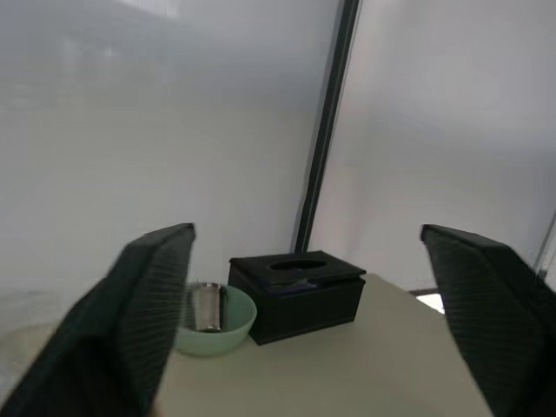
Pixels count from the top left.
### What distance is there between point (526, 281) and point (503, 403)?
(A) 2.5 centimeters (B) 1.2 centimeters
A

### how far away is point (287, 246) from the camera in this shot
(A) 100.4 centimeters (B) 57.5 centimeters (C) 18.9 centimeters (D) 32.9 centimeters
A

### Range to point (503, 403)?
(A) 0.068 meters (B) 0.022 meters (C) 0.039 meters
A

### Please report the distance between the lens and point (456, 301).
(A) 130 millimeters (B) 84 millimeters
B

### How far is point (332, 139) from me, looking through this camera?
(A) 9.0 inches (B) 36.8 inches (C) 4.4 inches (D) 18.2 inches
B

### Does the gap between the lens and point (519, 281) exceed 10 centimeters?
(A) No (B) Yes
A

